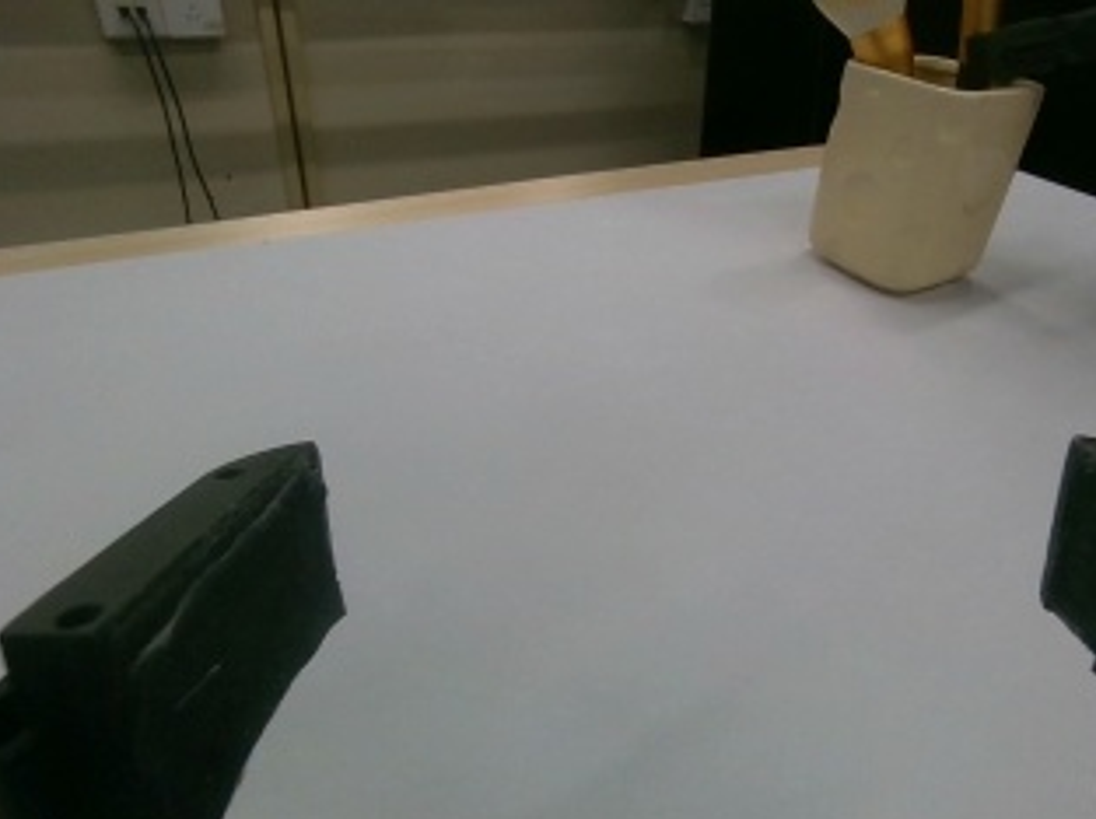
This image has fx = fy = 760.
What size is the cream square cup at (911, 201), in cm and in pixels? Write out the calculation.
Physical size ≈ 13.4 cm
Opposite edges: (889, 287), (949, 60)
Apparent size = √((949 − 889)² + (287 − 60)²) = 235 px
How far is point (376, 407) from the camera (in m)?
0.297
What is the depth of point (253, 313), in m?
0.350
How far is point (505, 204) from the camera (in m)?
0.511
